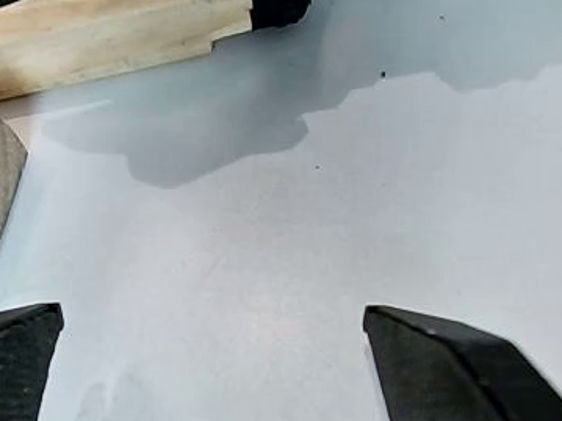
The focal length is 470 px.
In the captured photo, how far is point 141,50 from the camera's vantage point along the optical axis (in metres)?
0.155

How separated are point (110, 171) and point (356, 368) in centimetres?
9.0

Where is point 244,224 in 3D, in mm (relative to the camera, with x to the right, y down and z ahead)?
(-10, 4, 126)

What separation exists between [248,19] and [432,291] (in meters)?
0.100

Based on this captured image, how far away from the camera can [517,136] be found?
0.137 meters

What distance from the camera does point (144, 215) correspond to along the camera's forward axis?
0.129m

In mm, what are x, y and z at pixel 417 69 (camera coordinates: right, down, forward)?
(39, -40, 155)

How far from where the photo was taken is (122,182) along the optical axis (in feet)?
0.448

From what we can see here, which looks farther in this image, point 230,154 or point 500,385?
point 230,154

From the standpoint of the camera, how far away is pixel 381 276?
0.115 meters

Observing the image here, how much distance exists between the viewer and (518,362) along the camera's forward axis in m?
0.068

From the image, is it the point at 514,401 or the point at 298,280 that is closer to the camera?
the point at 514,401

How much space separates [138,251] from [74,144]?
0.158ft

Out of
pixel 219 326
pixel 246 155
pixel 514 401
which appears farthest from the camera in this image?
pixel 246 155

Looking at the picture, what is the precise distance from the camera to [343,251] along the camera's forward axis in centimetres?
12.0

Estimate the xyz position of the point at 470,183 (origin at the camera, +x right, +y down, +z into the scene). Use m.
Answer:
(0.046, -0.006, 0.129)

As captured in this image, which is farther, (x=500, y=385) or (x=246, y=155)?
(x=246, y=155)

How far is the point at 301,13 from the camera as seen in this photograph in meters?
0.162

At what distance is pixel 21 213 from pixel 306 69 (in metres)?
0.097

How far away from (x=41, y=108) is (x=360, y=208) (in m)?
0.111

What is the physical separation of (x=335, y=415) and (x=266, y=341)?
2.2 cm

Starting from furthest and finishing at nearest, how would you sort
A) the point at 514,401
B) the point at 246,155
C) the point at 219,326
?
the point at 246,155 > the point at 219,326 > the point at 514,401

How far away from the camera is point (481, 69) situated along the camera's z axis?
153 millimetres
